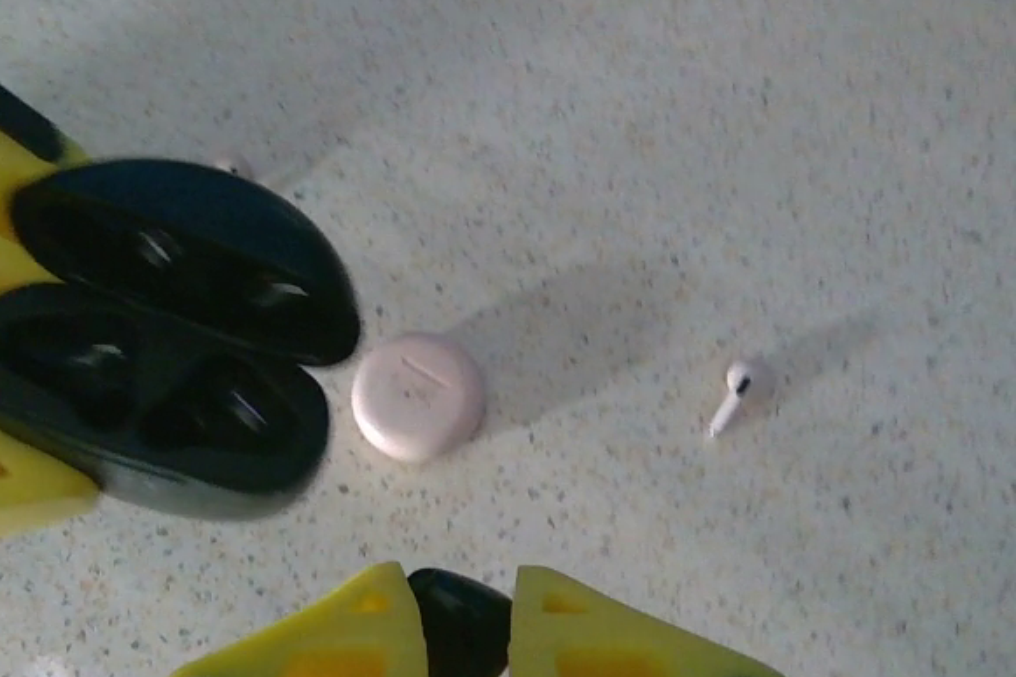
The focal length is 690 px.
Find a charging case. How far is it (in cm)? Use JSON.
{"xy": [151, 371], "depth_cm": 8.9}
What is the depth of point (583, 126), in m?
0.313
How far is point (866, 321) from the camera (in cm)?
26.7
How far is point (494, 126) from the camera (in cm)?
31.7
